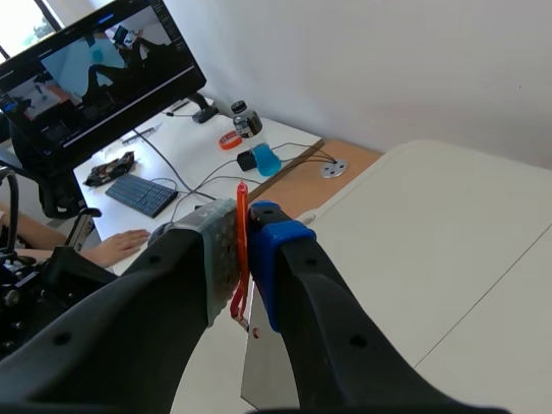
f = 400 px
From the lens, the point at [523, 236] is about 0.44 m away.
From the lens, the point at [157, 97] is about 1.41 m away.
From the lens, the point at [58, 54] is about 1.23 m away.
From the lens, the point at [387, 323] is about 0.43 m away.
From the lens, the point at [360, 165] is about 1.03 m away.
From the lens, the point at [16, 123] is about 1.25 m away.
